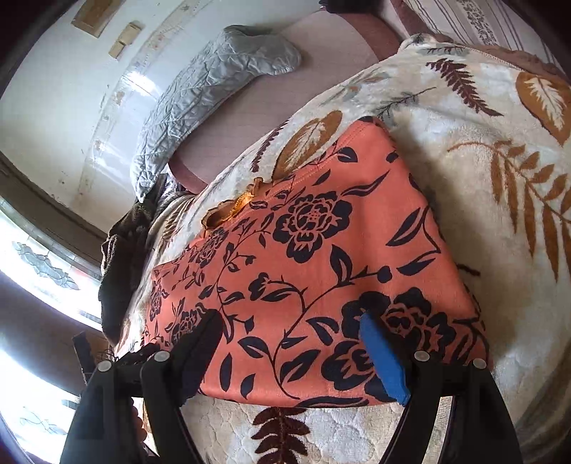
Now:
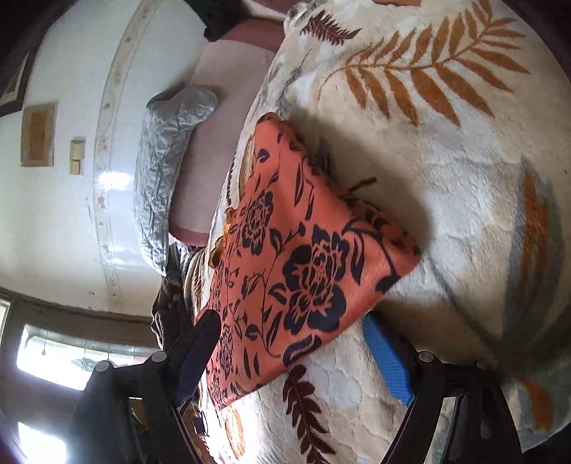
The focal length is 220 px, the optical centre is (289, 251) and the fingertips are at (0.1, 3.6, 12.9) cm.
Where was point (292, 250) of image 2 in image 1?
[363, 291]
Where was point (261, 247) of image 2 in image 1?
[307, 256]
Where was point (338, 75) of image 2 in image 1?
[485, 151]
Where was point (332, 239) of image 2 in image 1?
[434, 316]
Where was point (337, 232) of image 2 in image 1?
[446, 315]
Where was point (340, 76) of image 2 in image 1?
[486, 153]
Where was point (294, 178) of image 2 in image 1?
[401, 217]
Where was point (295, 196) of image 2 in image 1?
[394, 236]
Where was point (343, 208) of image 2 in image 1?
[468, 299]
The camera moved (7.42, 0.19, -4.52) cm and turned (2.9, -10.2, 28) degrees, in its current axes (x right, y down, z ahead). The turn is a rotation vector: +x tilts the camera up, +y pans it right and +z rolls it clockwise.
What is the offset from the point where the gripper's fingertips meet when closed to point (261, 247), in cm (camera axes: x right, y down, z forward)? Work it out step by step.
In image 1: (307, 256)
Lens distortion: small
With the camera's turn undone = (307, 256) rotated by (-2.9, 10.2, -28) degrees = (349, 248)
Parallax in x = 349 - 261 = 88 px
Pixels from centre = 349 - 289 = 60 px
Depth = (focal length * move right - pixels from centre * move ahead) / parallax = (220 * 7.42 - 60 * (-4.52)) / 88 = (1632.4 - (-271.2)) / 88 = 1903.6 / 88 = 21.6 cm
Right of the camera = (x - centre x) * depth / focal length = (261 - 289) * 21.6 / 220 = -2.7 cm
Down from the camera = (y - centre y) * depth / focal length = (247 - 251) * 21.6 / 220 = -0.4 cm
Offset = (right, down, depth) - fingertips = (-2.7, -0.4, 21.6) - (0.1, 3.6, 12.9) = (-2.8, -4.0, 8.7) cm
Between the fingers? no
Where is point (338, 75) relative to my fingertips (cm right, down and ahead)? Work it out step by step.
In image 1: (485, 151)
Lens distortion: too large to triangulate
Depth ≈ 13.1 cm
Right of the camera ≈ 3.9 cm
Down from the camera ≈ -14.1 cm
Offset = (right, down, depth) - fingertips = (3.9, -14.1, 13.1) - (0.1, 3.6, 12.9) = (3.8, -17.7, 0.2) cm
Between the fingers? no
